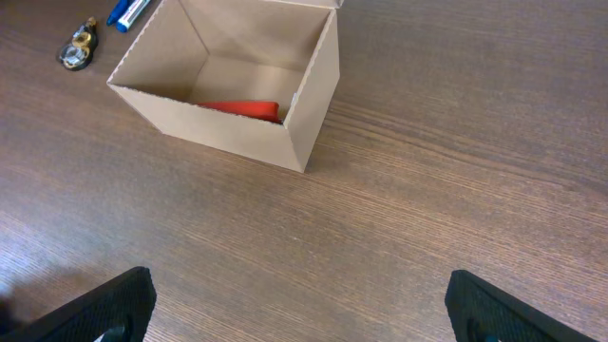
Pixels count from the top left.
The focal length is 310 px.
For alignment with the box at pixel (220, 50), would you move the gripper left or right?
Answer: left
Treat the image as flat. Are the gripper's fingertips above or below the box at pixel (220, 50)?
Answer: below
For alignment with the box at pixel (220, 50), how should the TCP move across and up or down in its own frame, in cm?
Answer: left by 11.0, up by 4.6
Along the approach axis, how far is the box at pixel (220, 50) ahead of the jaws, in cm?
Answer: 36.6
